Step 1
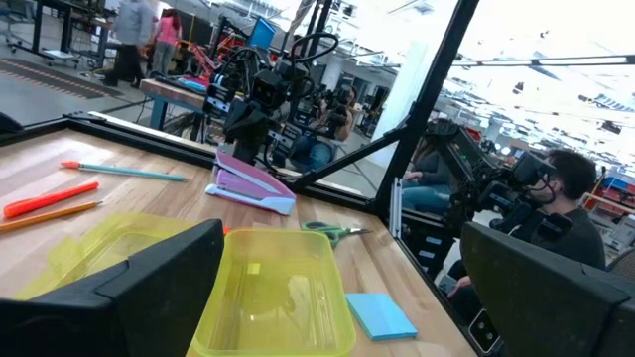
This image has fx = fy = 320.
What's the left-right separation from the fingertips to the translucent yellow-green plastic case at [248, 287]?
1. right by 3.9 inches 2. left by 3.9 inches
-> 2. left by 3.9 inches
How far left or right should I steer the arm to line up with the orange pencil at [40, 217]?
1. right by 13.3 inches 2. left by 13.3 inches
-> 2. left by 13.3 inches
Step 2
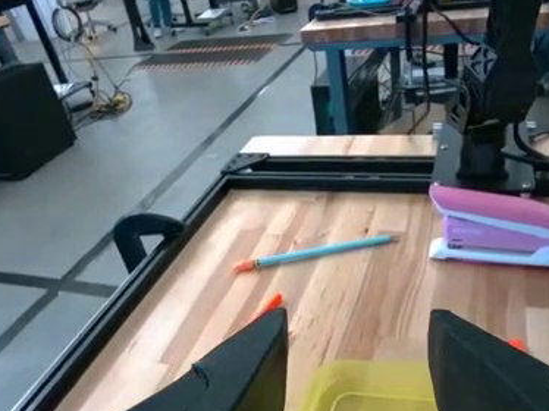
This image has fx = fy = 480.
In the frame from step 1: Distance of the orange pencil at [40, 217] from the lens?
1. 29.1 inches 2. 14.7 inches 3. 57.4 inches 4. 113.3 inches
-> 2. 14.7 inches
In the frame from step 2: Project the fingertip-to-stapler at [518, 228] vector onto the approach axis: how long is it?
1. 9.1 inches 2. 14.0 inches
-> 2. 14.0 inches
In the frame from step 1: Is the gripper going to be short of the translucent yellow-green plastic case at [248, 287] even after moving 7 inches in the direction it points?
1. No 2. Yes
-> 2. Yes
